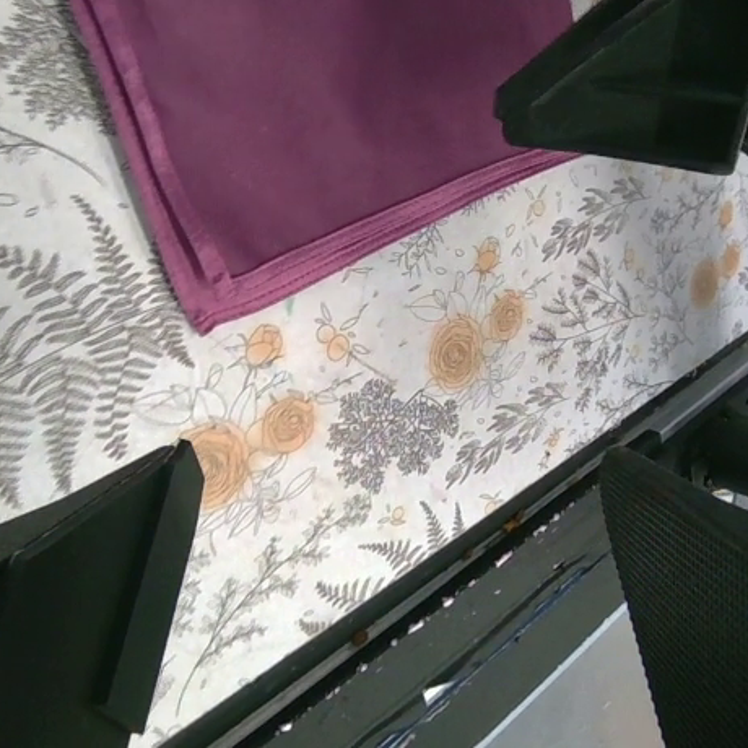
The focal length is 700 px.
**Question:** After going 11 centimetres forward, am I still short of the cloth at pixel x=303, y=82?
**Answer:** yes

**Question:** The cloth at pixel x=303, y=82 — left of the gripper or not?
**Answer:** yes

